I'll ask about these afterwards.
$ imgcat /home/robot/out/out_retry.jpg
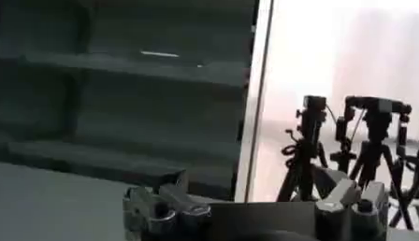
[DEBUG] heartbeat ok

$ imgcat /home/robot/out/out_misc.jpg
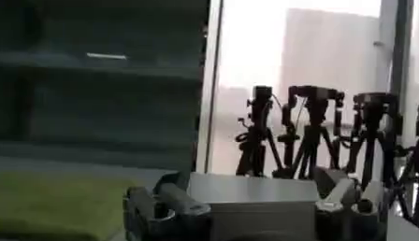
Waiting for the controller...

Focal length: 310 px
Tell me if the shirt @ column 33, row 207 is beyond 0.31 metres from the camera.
yes

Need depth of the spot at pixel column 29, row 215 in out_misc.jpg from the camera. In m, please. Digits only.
0.46

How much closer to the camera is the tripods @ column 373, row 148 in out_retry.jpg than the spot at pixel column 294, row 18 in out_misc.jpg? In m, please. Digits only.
0.60

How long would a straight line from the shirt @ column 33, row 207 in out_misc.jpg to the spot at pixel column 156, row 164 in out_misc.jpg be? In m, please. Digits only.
0.75

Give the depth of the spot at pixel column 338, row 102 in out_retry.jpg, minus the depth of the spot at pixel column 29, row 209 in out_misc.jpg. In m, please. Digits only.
1.06

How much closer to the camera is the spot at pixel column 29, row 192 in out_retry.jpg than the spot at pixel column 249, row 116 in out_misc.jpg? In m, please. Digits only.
0.75

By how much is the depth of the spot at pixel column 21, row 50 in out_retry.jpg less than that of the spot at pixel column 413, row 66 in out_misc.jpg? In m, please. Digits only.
0.39

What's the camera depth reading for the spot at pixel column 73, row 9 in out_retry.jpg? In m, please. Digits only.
1.54

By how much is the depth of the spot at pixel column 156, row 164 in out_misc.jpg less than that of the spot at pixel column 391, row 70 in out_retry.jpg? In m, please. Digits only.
0.25

